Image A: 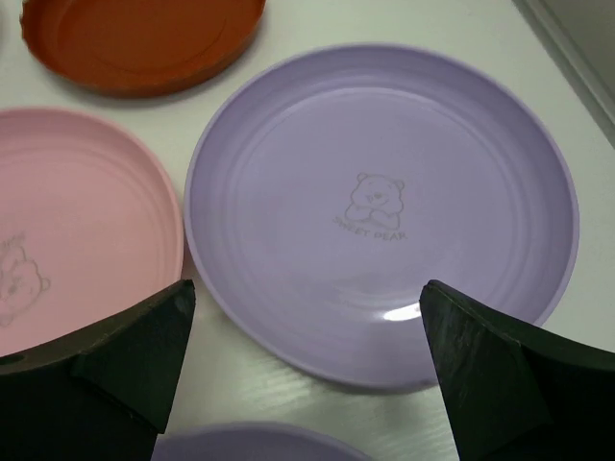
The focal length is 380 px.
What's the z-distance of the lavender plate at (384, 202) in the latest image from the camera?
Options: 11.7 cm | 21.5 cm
21.5 cm
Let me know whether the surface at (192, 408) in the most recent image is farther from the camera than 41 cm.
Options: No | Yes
No
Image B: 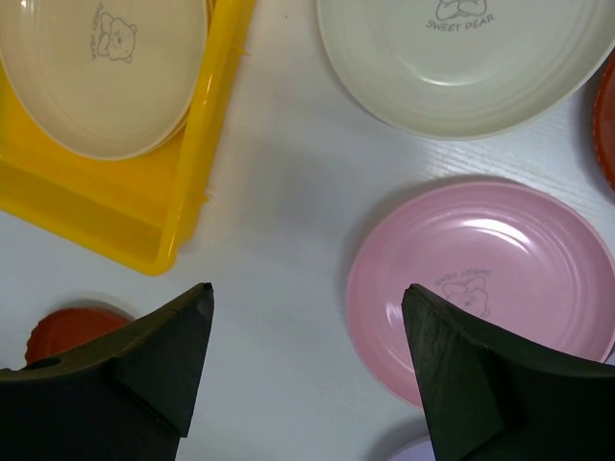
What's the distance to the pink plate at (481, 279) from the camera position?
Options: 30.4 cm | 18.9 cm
30.4 cm
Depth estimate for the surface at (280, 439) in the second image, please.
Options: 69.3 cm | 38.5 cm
38.5 cm
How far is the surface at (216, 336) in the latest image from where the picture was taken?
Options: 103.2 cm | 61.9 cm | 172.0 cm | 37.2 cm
37.2 cm
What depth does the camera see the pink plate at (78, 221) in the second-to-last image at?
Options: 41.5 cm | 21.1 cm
21.1 cm
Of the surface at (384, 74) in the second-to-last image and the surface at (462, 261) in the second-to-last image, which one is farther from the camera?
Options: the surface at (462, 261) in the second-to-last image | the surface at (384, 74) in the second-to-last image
the surface at (384, 74) in the second-to-last image
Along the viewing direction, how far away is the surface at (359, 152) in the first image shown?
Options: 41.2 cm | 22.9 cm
22.9 cm
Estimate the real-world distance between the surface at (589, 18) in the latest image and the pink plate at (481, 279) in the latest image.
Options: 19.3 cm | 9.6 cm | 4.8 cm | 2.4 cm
19.3 cm
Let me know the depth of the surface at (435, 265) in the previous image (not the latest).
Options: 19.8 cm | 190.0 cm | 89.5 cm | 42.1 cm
19.8 cm
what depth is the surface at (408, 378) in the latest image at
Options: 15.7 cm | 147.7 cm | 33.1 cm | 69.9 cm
33.1 cm
